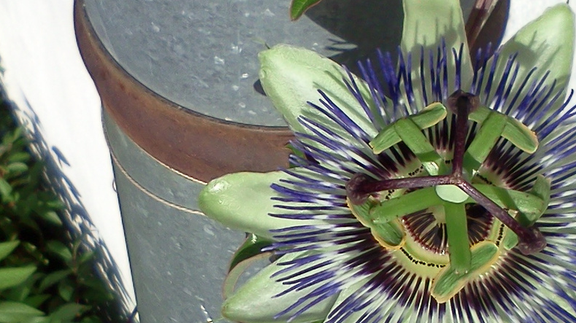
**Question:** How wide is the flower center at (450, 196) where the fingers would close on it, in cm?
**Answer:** About 3.3cm

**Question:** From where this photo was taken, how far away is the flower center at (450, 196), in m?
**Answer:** About 0.207m

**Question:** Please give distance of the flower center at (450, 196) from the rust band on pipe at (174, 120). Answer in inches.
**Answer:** About 2.0in

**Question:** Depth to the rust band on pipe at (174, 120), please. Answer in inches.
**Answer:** About 8.8in

